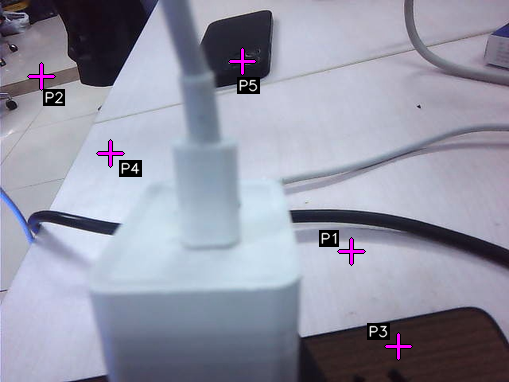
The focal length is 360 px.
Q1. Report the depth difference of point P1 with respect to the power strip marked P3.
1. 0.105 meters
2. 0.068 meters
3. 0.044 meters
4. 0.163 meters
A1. 2

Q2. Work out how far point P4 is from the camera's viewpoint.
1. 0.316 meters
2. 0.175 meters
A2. 1

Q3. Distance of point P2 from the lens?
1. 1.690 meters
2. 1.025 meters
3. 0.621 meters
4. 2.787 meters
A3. 4

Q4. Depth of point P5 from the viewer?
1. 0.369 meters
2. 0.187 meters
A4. 1

